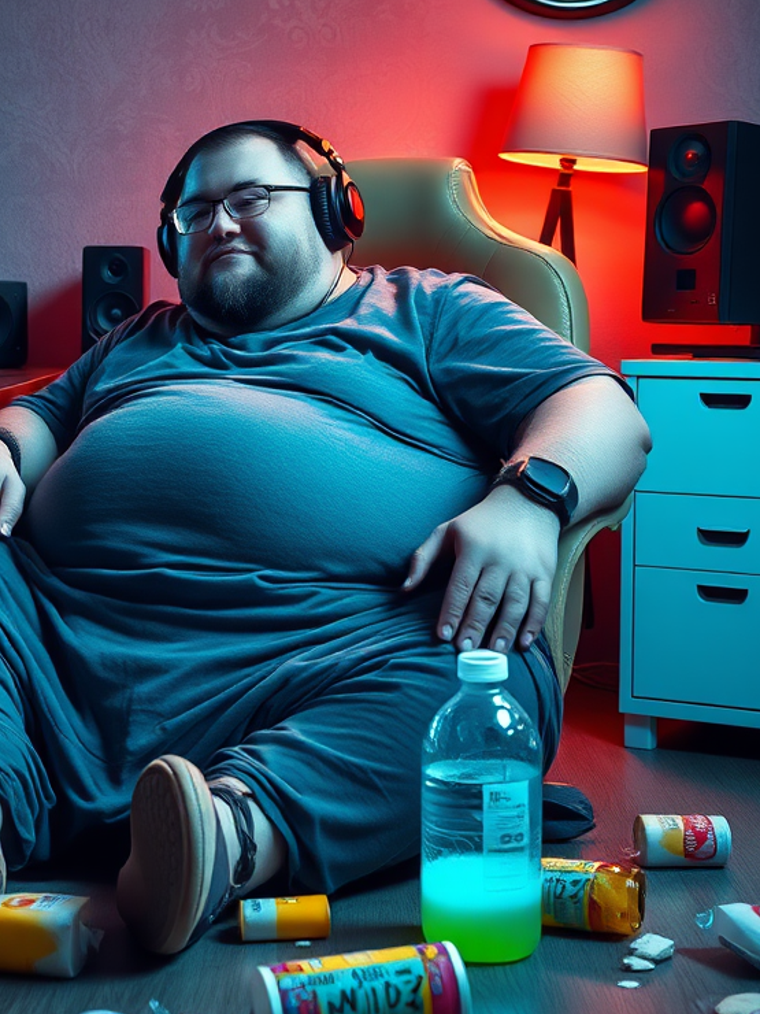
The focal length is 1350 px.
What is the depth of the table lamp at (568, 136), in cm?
235.4
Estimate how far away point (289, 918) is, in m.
1.328
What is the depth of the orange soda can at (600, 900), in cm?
134.9
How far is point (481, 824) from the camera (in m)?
1.276
